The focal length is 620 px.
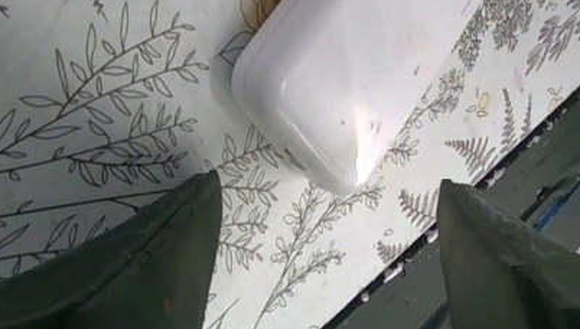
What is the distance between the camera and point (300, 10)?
0.139 meters

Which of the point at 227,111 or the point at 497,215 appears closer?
the point at 497,215

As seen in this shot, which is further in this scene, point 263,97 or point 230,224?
point 230,224

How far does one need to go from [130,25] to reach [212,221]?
0.048 m

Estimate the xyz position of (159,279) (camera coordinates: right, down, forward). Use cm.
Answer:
(-2.1, 1.8, 10.2)

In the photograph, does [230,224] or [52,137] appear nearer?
[52,137]

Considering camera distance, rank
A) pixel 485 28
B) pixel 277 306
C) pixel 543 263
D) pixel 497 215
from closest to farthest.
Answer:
pixel 543 263 → pixel 497 215 → pixel 277 306 → pixel 485 28

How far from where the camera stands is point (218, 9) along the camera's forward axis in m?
0.139

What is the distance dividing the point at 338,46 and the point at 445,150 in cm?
10.4

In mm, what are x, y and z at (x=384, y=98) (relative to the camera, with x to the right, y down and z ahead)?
(25, -18, 163)

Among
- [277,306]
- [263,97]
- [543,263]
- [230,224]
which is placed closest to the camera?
[543,263]

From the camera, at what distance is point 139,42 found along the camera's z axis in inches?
5.07

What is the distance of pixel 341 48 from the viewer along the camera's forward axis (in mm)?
145

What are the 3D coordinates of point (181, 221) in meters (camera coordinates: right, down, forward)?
(-0.019, 0.010, 0.116)

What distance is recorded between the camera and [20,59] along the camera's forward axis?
4.48 inches

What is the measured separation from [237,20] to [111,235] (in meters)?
0.061

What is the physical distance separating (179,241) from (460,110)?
0.150m

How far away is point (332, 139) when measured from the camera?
15.4cm

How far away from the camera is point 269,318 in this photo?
190 millimetres

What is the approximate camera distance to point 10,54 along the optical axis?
0.368 ft

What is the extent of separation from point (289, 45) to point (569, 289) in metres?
0.080

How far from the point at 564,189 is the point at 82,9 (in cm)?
30.0

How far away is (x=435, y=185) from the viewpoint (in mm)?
237
